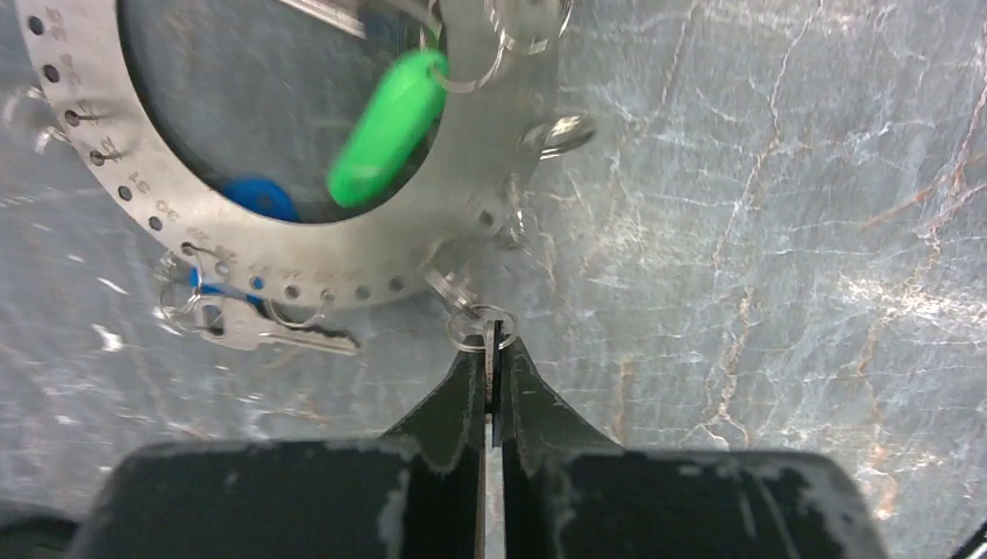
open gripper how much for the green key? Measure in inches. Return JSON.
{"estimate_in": 0.6}

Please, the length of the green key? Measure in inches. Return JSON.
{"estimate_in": 2.0}

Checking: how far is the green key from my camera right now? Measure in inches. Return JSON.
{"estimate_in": 5.2}

